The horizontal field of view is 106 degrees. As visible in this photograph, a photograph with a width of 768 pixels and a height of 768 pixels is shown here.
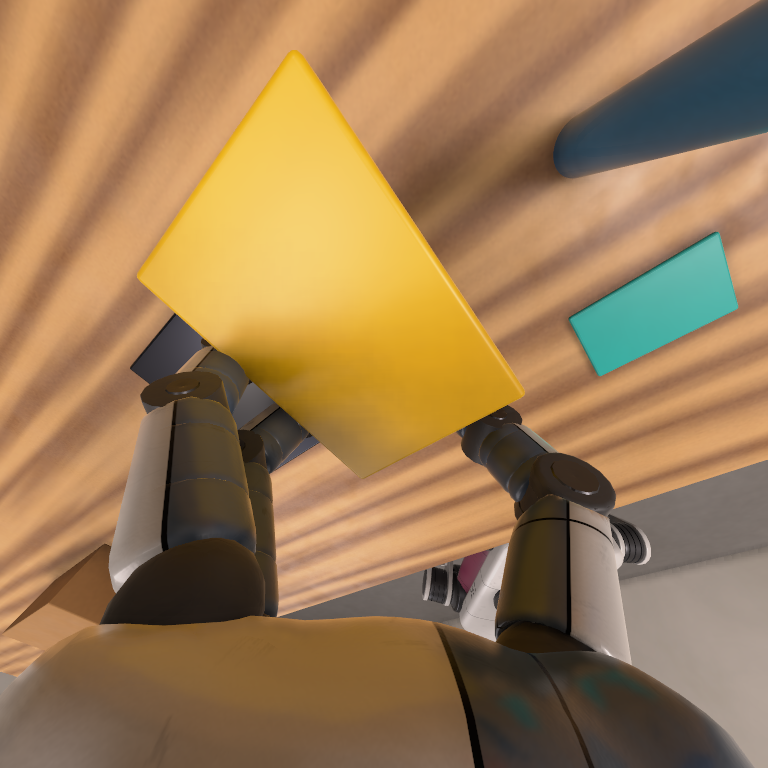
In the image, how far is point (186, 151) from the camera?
0.588ft

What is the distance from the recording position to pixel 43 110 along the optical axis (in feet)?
0.575

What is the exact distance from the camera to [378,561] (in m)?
0.395

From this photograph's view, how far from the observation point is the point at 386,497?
32.7 cm

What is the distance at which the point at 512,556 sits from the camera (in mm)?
70

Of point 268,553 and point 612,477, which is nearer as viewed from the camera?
point 268,553

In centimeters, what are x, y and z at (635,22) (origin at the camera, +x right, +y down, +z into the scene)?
(12.1, -17.4, 13.8)

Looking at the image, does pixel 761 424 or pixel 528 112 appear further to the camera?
pixel 761 424

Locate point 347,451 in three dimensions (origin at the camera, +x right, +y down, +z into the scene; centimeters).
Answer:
(-1.4, 2.5, 10.7)

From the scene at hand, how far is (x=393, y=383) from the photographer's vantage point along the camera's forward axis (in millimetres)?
91

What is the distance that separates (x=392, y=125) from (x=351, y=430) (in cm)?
17.7

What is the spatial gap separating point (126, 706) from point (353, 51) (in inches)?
9.40

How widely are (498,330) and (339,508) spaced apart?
26.8cm

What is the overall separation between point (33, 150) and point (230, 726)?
0.325 m

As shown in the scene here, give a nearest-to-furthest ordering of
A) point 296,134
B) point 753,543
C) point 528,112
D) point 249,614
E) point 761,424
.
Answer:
point 249,614 < point 296,134 < point 528,112 < point 761,424 < point 753,543

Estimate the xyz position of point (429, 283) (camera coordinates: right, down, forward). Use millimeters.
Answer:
(12, -26, 75)

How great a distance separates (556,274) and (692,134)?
109 millimetres

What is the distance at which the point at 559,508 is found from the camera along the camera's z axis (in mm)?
74

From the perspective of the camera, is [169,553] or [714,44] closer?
[169,553]

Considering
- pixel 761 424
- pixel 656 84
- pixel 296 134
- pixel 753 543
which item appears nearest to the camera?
pixel 296 134

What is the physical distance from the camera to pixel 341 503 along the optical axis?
1.112ft

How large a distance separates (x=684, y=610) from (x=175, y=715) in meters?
2.248

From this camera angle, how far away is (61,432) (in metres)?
0.320
